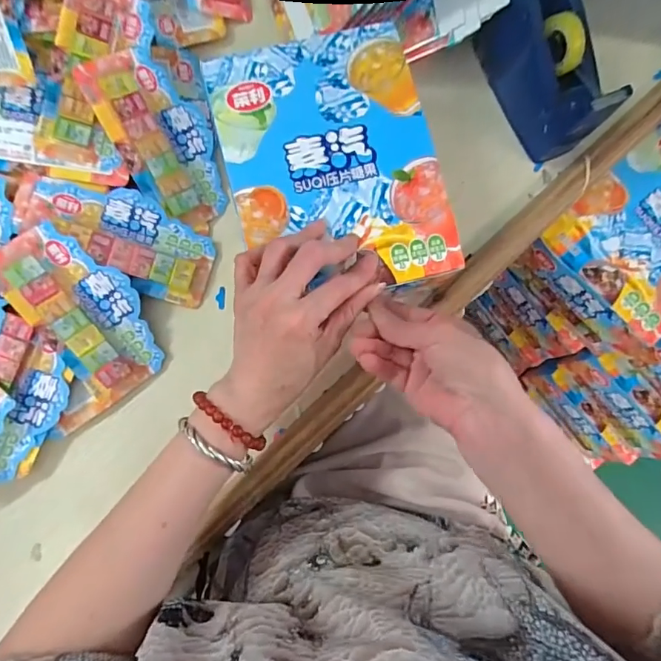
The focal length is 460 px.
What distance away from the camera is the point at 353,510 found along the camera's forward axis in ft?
1.313

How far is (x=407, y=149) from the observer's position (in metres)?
0.343

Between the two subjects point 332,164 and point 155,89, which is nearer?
point 332,164

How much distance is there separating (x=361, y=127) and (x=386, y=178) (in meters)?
0.043

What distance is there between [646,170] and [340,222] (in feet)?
1.134

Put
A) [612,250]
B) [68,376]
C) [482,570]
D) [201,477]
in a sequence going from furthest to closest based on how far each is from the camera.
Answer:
[612,250] > [68,376] > [201,477] > [482,570]

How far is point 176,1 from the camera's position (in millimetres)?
430

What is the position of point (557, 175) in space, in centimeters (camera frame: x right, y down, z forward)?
(21.7, -14.8, 44.2)

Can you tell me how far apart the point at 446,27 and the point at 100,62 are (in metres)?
0.288

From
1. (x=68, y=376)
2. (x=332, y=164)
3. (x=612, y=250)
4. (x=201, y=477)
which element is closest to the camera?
(x=201, y=477)

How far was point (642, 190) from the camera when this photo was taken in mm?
460

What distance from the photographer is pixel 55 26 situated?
0.374 meters

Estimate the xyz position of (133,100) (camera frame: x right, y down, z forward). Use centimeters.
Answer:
(-16.0, -18.7, 37.6)

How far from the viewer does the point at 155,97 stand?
1.283ft

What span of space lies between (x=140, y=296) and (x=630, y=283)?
1.503 ft

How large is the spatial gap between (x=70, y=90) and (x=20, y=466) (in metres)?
0.305

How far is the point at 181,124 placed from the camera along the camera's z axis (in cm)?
40.2

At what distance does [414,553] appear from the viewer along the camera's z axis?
1.024ft

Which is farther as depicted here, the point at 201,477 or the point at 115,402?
the point at 115,402

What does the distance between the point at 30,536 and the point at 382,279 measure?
0.360 metres

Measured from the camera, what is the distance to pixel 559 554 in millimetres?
271

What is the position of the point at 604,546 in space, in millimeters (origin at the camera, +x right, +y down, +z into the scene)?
(154, 122, 261)
